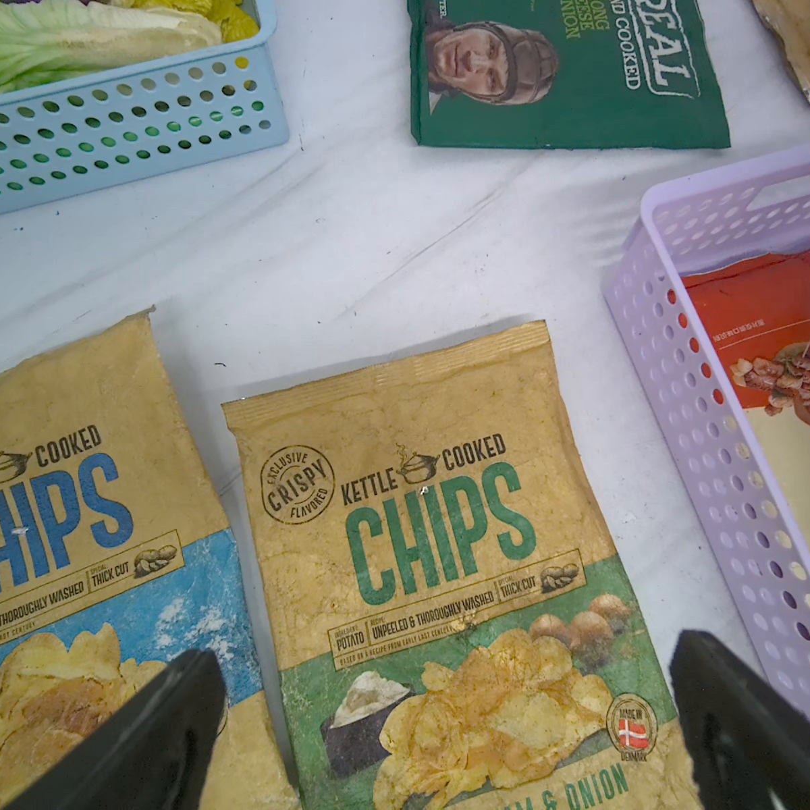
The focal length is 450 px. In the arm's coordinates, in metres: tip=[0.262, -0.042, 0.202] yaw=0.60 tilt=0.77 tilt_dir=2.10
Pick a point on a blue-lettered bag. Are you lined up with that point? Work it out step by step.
Blue-lettered bag: at (32, 561)
Where the gripper would land if lowered vertically: (396, 594)
Gap right in the image ≈ -0.210 m
Gap up in the image ≈ 0.019 m
Image right, in the arm's axes = (cos(yaw), sin(yaw)) = (cos(0.60), sin(0.60)) = (0.825, 0.565)
Image up, in the arm's axes = (-sin(yaw), cos(yaw)) = (-0.565, 0.825)
Move = gap right × image right + gap up × image up = -0.210 × (0.825, 0.565) + 0.019 × (-0.565, 0.825) = (-0.184, -0.103) m
Target = tip + move = (0.262, -0.042) + (-0.184, -0.103) = (0.078, -0.145) m
Distance to move = √((-0.184)² + (-0.103)²) = 0.211 m
Lined up (within 0.02 m)? 0.211 ≥ 0.02, so no
